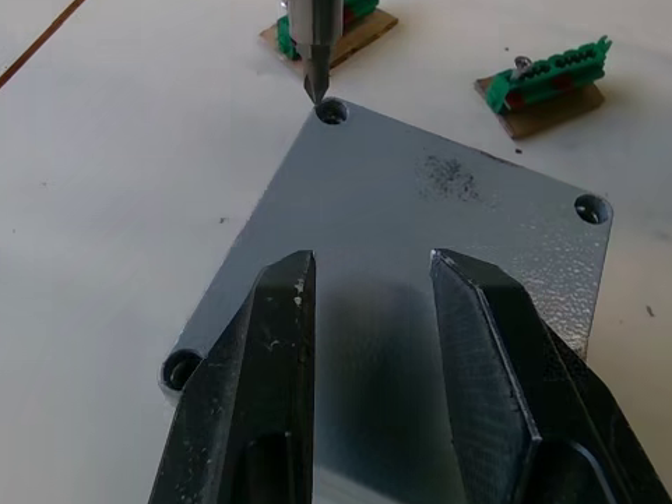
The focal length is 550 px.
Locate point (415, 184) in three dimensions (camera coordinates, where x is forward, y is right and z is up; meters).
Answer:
(0.121, 0.017, 0.015)

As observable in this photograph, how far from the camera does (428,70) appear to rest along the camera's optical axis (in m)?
0.211

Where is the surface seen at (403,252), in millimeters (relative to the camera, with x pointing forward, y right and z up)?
(113, 14, 0)

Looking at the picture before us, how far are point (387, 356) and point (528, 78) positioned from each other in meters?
0.135

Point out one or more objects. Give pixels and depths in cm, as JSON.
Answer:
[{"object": "lid", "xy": [433, 238], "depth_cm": 11.5}]

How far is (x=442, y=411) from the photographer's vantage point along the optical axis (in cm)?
9.7

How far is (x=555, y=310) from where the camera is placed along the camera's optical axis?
0.110 m

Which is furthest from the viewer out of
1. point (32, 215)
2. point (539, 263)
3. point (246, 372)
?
point (32, 215)

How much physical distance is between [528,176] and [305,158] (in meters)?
0.050

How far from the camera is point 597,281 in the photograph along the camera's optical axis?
0.114 metres

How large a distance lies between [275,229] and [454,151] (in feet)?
0.149

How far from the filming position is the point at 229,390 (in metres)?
0.064

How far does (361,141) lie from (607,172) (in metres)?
0.113

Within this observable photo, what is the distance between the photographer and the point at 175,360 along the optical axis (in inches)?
3.90

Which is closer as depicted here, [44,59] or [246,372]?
[246,372]

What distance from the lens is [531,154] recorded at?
7.75 inches

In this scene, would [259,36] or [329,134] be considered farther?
[259,36]

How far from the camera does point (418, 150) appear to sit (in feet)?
0.411
